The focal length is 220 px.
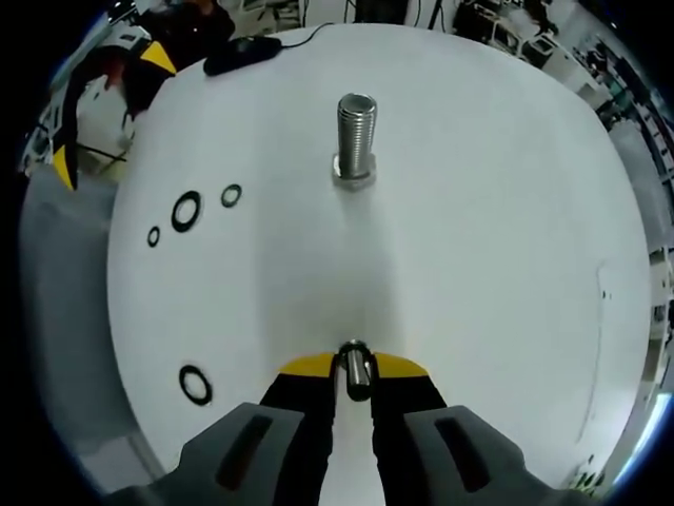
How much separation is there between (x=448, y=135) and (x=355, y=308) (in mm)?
163

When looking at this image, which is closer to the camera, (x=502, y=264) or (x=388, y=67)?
(x=502, y=264)

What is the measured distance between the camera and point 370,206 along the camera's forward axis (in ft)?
0.482

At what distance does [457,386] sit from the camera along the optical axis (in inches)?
4.88

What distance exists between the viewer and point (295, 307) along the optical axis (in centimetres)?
13.5

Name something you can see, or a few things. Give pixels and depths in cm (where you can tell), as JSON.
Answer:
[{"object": "large bolt", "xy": [357, 138], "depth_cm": 10.3}, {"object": "small bolt", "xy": [357, 369]}]

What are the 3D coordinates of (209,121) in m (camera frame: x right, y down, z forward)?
(-0.140, -0.139, 0.166)

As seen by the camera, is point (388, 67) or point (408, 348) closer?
point (408, 348)

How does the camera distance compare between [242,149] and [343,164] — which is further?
[242,149]

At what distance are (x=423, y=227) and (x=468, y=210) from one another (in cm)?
4.1

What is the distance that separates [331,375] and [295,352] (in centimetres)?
5.5

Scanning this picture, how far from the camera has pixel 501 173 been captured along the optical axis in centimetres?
15.4

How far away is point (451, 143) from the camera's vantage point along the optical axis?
6.23 inches

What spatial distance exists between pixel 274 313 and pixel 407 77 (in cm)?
25.8

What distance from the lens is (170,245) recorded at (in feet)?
0.469

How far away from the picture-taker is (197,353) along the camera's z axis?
128 mm

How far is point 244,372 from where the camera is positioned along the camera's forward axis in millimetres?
127

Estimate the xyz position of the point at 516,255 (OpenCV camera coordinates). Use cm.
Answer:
(13.7, -0.1, 14.1)
